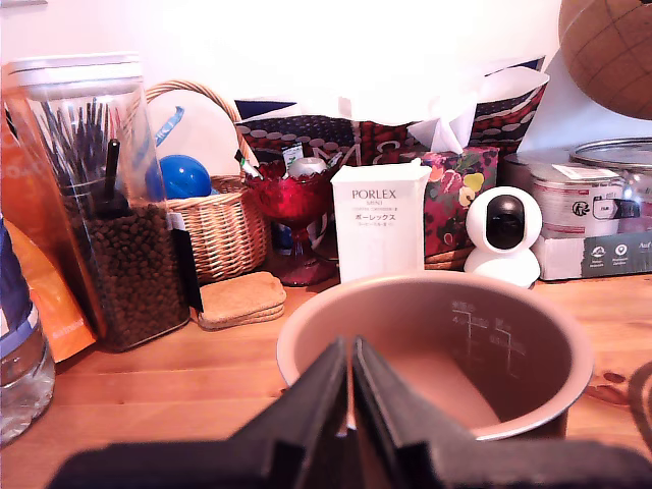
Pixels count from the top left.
Query: Say the depth of point x=485, y=452.
1) 10.1 cm
2) 18.3 cm
3) 5.5 cm
4) 3.0 cm
Result: 3
Query: How much distance separates the camera from point x=368, y=436?
1) 10.1 cm
2) 20.5 cm
3) 4.9 cm
Result: 1
Query: Depth estimate for point x=311, y=245, please.
1) 98.7 cm
2) 51.7 cm
Result: 2
